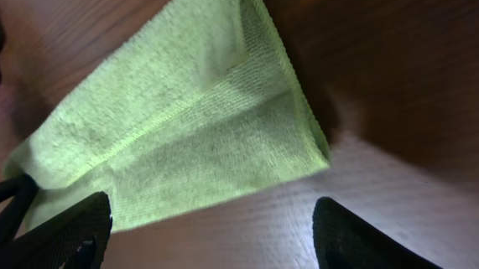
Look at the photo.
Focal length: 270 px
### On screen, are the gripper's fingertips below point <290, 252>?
No.

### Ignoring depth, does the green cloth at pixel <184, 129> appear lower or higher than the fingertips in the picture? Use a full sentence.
The green cloth at pixel <184, 129> is higher in the picture.

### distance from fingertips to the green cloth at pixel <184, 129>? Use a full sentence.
The distance from the fingertips to the green cloth at pixel <184, 129> is 0.080 m.

